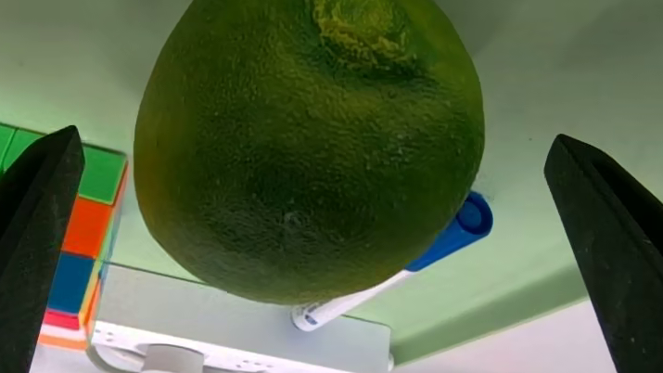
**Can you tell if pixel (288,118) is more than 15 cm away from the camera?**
no

